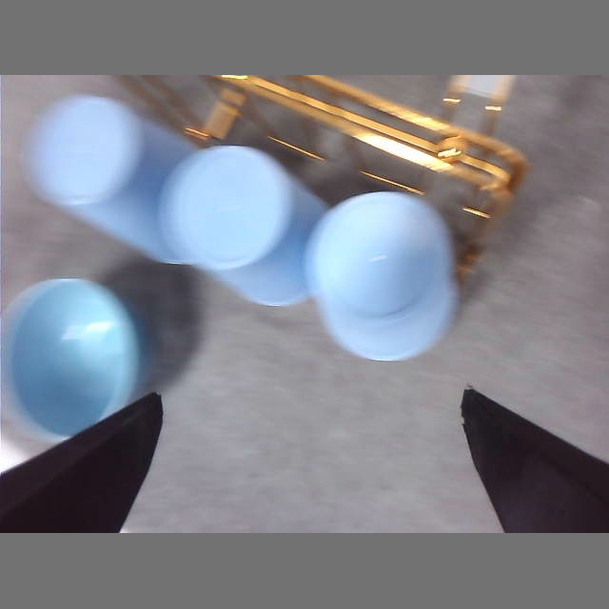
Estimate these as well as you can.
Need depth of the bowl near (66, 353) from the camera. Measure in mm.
approximately 377mm
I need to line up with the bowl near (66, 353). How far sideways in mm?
left: 214mm
